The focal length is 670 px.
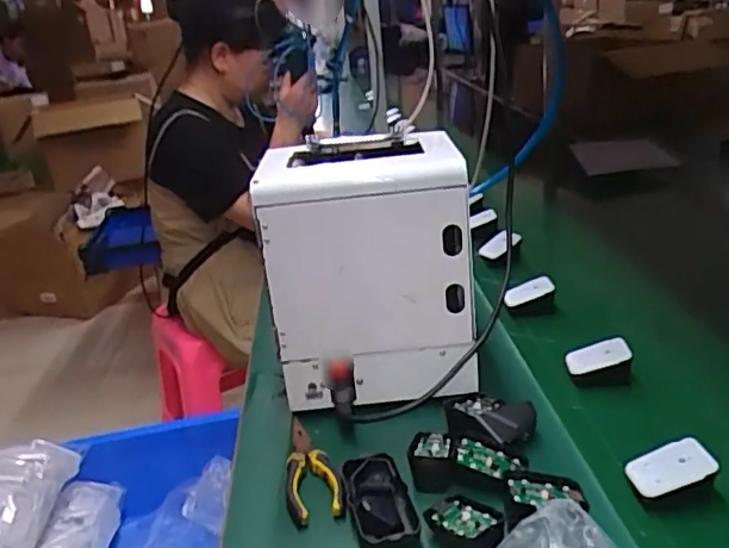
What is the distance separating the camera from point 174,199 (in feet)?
4.69

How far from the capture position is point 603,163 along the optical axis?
1.68 metres

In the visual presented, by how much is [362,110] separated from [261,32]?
1447 mm

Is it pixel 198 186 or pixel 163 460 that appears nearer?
pixel 163 460

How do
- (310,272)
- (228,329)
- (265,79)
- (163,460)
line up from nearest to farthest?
(310,272) < (163,460) < (265,79) < (228,329)

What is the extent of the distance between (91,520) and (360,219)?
0.57 meters

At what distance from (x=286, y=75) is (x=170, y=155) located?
30.8cm

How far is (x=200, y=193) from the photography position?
1.41 m

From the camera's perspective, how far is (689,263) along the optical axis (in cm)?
137.2

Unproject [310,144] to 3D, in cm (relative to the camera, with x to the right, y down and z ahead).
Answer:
(-6.2, -14.8, 76.3)

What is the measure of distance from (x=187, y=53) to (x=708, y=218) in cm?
112.5

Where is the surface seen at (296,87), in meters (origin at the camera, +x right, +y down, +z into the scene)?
(-0.134, -0.364, 1.306)

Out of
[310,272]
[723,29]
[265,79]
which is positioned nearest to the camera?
[310,272]

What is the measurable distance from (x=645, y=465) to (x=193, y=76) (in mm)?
1196

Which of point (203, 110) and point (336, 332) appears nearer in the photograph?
point (336, 332)

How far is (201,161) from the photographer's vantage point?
4.493 ft

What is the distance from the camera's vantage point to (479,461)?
0.61 metres

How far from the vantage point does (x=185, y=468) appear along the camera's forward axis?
1.00 m

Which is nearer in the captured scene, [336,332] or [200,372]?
[336,332]

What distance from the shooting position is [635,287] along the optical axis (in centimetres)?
145.7

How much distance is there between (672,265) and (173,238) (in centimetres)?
108.8

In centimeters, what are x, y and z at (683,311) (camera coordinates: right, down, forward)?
(66.7, 7.9, 139.9)

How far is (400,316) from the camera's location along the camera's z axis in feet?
2.29
